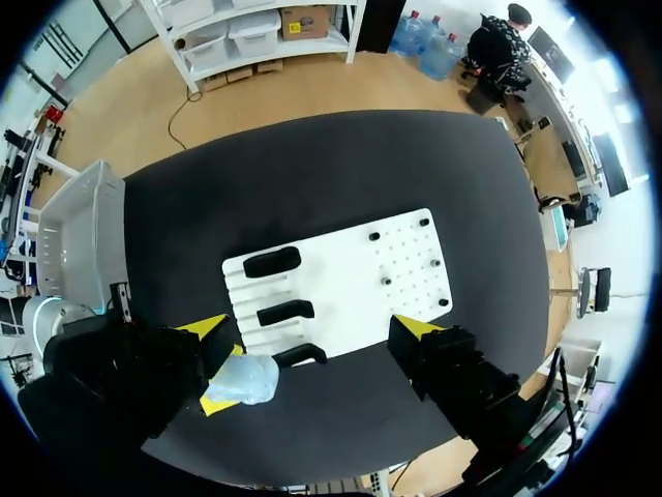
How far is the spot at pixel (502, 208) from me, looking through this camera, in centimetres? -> 30.6
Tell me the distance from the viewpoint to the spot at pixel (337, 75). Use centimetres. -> 118.6
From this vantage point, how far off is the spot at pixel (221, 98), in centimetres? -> 112.6
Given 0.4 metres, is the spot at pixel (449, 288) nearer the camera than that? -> yes
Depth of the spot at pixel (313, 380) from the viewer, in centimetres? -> 25.7
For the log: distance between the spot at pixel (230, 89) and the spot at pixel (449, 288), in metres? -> 1.611
